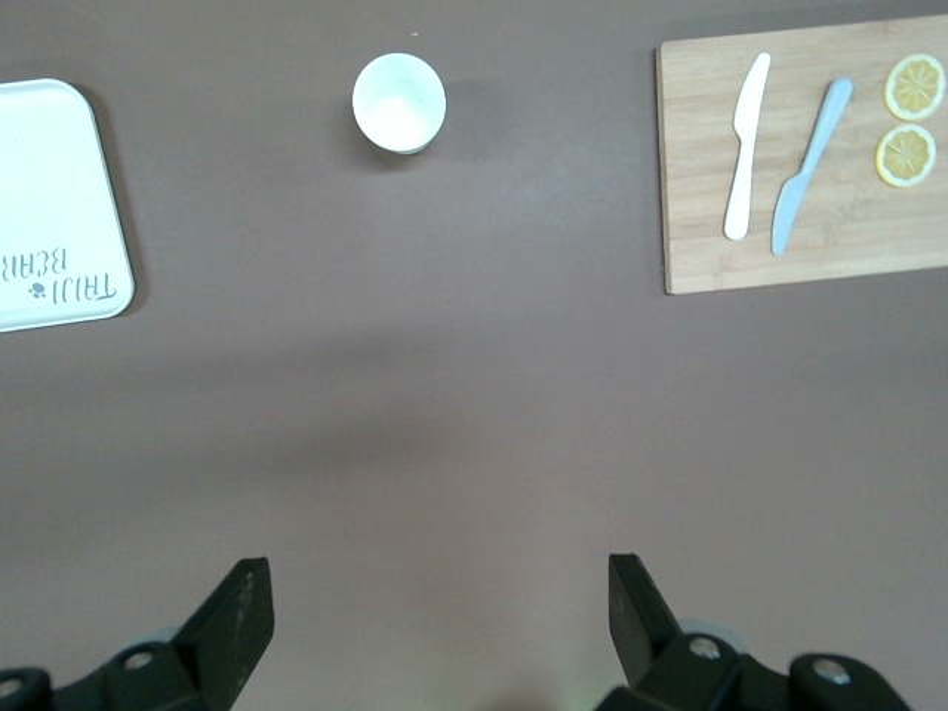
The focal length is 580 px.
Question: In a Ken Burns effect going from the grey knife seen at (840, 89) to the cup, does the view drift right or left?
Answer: Left.

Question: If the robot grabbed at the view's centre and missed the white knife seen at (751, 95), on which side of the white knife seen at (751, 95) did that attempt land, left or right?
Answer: Left.

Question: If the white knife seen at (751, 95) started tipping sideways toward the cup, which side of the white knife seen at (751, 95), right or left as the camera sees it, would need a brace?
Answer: Left.

